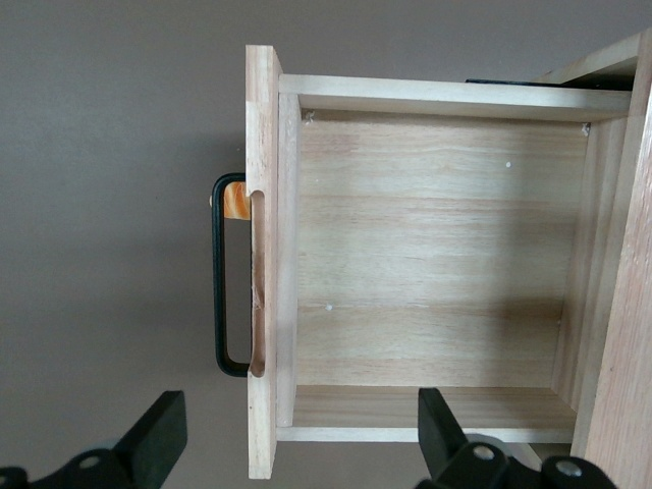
range offset pixel (518, 31) behind the handle located at (219, 275) = 21.9 cm
less depth (pixel (125, 212) vs the drawer located at (438, 255)) = the drawer located at (438, 255)
distance from camera to pixel (131, 180) = 55.5 cm
closest between pixel (340, 15) and pixel (342, 343) = pixel (342, 343)
